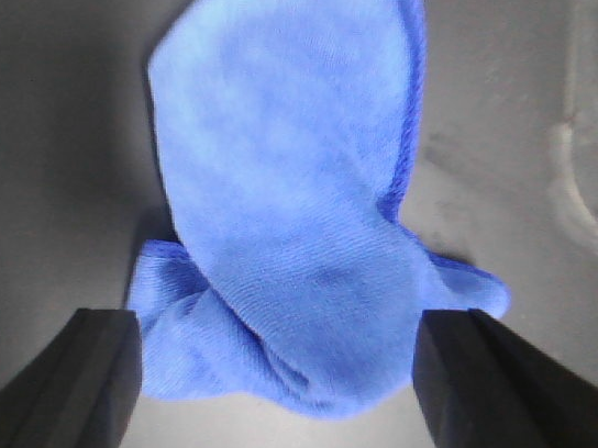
<question>Distance from camera to the surface at (595, 29): does it exceed 0.12m?
(A) Yes (B) No</question>
<answer>(A)</answer>
<question>Distance from camera to the surface at (429, 323): does it exceed 0.25m?
(A) No (B) Yes</question>
<answer>(A)</answer>
<question>Distance from camera to the surface at (28, 312): does it exceed 0.09m?
(A) No (B) Yes</question>
<answer>(B)</answer>
<question>Distance from camera to the surface at (90, 38): does it exceed 0.1m?
(A) No (B) Yes</question>
<answer>(B)</answer>
<question>Distance from camera to the surface at (413, 12): does it exceed 0.15m?
(A) No (B) Yes</question>
<answer>(B)</answer>
<question>Distance from camera to the surface at (286, 270): does it exceed 0.3m?
(A) Yes (B) No</question>
<answer>(B)</answer>
